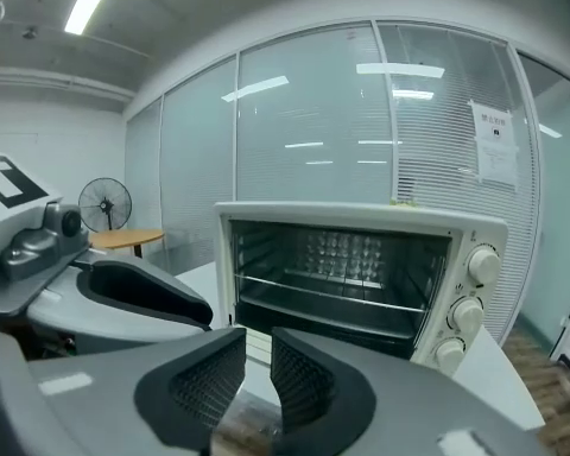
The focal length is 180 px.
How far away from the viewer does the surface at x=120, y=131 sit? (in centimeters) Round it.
The camera is 199 cm from the surface at x=120, y=131.

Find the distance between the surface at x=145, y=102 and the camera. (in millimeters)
Maybe 1726 mm.

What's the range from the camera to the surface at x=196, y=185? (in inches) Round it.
About 60 in from the camera.

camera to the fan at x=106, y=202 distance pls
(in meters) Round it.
About 1.80 m from the camera.

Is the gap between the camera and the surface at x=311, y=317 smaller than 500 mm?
yes

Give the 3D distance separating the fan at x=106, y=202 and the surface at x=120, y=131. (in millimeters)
The distance is about 1240 mm.

